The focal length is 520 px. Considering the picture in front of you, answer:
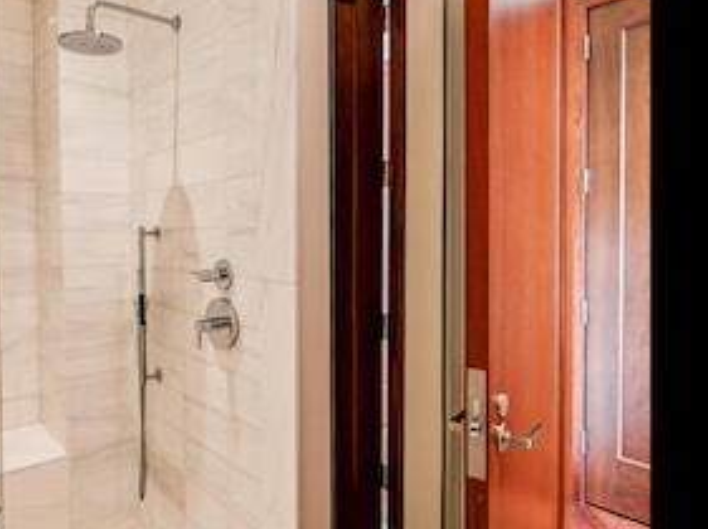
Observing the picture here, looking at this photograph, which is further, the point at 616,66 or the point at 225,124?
the point at 616,66

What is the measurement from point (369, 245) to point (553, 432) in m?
0.69

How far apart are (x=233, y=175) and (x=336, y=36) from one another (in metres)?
0.48

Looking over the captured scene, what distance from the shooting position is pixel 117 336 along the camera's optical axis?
203 centimetres

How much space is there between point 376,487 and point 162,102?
1.51 m

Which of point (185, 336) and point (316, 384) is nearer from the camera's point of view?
point (316, 384)

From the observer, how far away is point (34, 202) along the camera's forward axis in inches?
81.1

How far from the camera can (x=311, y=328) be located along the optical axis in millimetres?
1346

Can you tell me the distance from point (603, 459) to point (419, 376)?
137 centimetres

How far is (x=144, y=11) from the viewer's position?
6.11 ft

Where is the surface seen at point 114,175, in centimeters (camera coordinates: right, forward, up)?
(-101, 198, 37)

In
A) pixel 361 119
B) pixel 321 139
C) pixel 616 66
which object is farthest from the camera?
pixel 616 66

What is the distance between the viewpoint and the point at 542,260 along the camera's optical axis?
1.30m

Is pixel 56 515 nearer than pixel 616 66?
Yes

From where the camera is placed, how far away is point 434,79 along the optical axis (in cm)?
172

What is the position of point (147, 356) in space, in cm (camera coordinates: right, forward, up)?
(-85, 196, -37)

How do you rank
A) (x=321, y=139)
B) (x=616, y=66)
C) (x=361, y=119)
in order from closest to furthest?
(x=321, y=139) → (x=361, y=119) → (x=616, y=66)

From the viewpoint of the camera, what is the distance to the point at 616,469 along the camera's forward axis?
2612 millimetres

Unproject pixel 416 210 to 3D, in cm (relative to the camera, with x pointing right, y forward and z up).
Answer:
(17, 172, 17)

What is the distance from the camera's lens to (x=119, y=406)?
6.65ft

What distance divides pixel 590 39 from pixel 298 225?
198cm

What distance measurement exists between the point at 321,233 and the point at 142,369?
106 centimetres

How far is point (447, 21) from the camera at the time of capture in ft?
5.70
